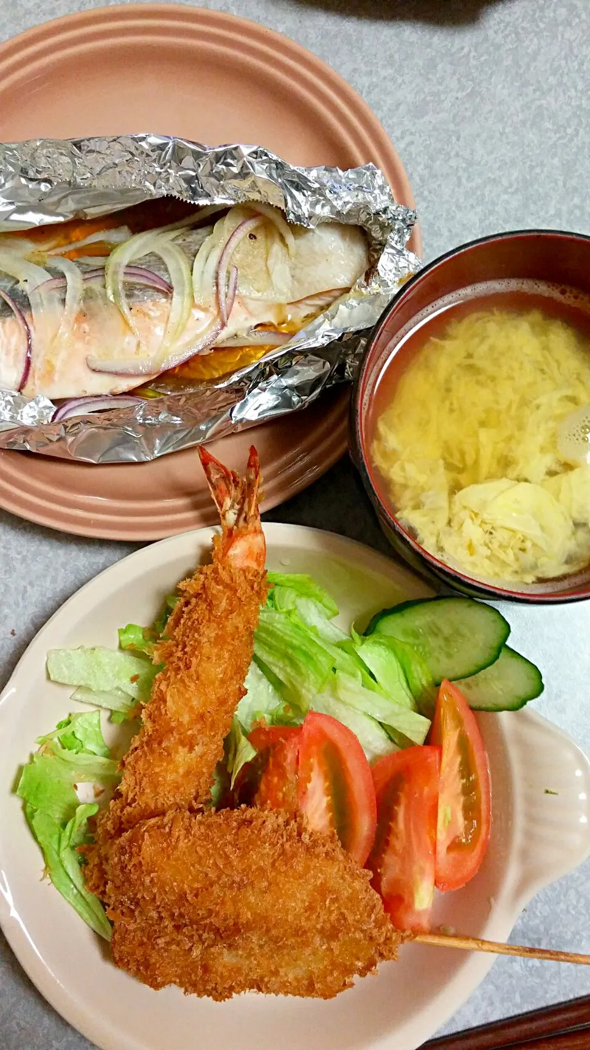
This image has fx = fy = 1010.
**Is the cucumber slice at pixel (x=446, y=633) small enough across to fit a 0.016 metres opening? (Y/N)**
N.

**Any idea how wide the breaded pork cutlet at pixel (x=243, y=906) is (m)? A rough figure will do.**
0.06 metres.

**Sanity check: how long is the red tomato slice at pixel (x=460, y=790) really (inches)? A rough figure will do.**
3 inches.

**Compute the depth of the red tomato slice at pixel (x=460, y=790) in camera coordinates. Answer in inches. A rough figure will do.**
14 inches.

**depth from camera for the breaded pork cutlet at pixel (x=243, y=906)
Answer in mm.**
319 millimetres.

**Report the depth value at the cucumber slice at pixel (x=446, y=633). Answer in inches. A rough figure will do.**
14 inches.

